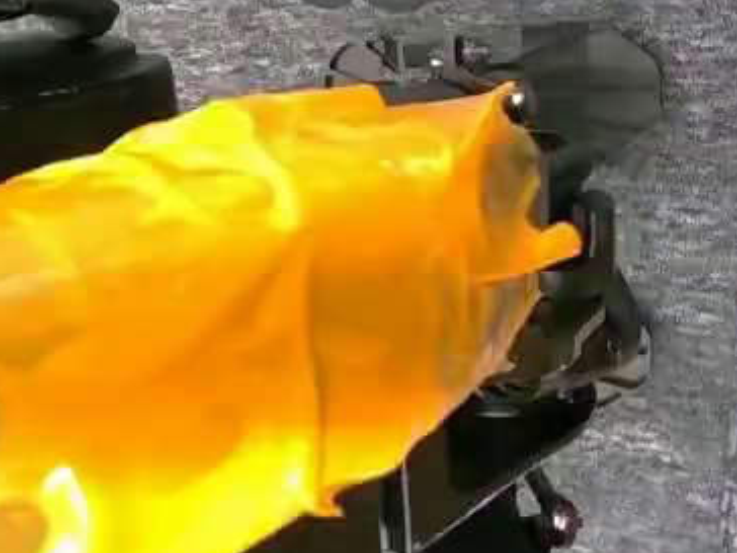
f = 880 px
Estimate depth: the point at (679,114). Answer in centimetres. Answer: around 53.8 cm
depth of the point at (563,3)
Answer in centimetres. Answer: around 53.6 cm
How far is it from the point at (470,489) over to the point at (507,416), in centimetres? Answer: around 2.5 cm
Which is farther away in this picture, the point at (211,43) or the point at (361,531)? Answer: the point at (211,43)
